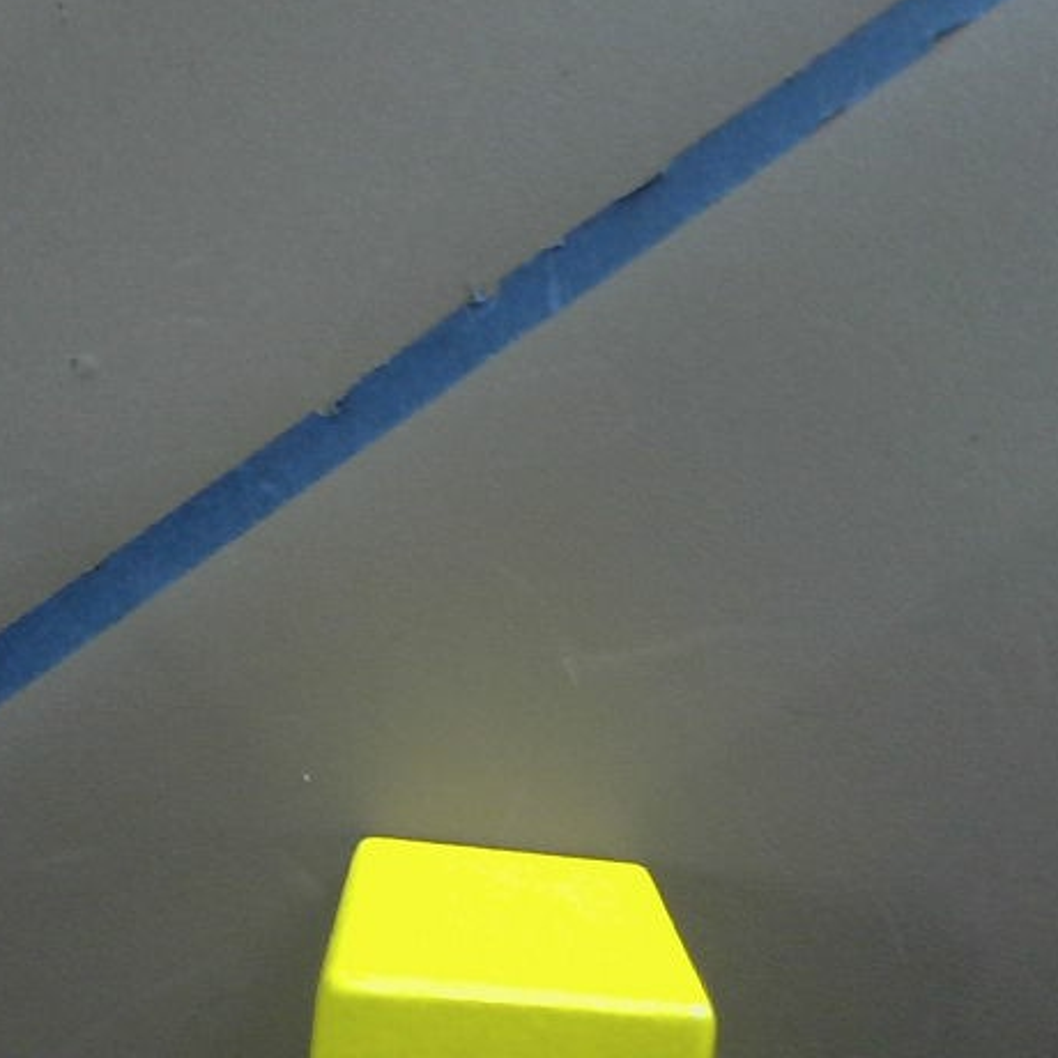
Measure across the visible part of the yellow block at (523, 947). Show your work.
Actual size ≈ 4.7 cm
Edge pixels: (330, 947), (681, 947)
Apparent size = 681 - 330 = 351 px
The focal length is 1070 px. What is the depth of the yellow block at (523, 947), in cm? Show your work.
Depth = focal length · actual size / apparent size = 1070 · 4.7 / 351 = 14.3 cm
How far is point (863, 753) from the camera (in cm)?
17.9
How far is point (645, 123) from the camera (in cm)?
17.5
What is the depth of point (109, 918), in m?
0.178
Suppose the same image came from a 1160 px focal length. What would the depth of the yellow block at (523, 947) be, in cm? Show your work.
Depth = focal length · actual size / apparent size = 1160 · 4.7 / 351 = 15.5 cm
